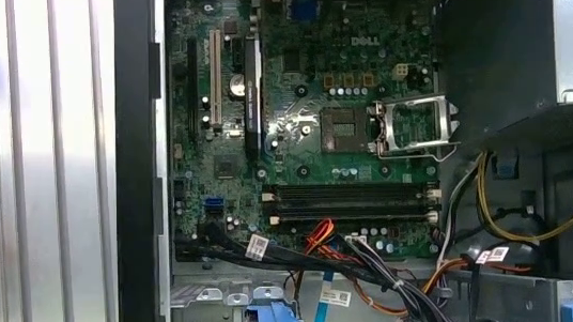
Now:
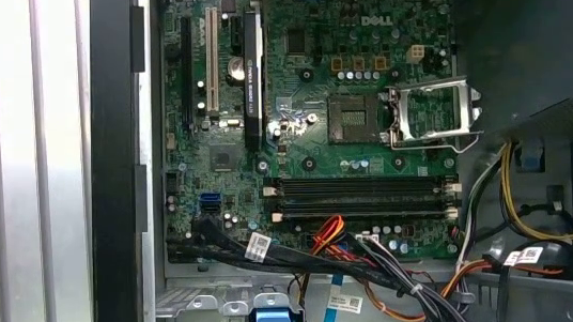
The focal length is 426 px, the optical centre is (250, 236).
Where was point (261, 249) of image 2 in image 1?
[260, 249]
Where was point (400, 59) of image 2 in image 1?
[386, 76]
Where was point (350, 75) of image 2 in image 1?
[340, 91]
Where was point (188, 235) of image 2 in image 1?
[194, 237]
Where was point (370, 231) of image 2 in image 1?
[358, 233]
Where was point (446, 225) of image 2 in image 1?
[428, 227]
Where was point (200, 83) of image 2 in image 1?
[205, 99]
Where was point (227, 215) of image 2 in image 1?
[229, 218]
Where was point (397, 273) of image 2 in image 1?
[381, 270]
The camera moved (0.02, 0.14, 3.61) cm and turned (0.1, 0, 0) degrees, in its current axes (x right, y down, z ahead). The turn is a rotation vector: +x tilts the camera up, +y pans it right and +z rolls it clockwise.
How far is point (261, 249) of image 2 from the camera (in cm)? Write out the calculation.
Same point in image 1: (260, 249)
Lens distortion: small
Without the rotation = (260, 249) rotated by (-0.1, 0, 0) degrees = (260, 250)
Shift in x = 260 - 261 = -1 px, too small to triangulate
Estimated depth ≈ 27.8 cm
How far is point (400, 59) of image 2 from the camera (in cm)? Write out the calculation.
Same point in image 1: (386, 76)
Lens distortion: small
Without the rotation = (386, 76) rotated by (-0.1, 0, 0) degrees = (386, 77)
Shift in y = 77 - 59 = 18 px
Pixels from centre = 77 - 236 = -159 px
Depth = (focal length * move down - pixels from centre * move ahead) / shift = (426 * 0.14 - (-159) * 3.61) / 18 = (59.64 - (-573.99)) / 18 = 633.63 / 18 = 35.2 cm
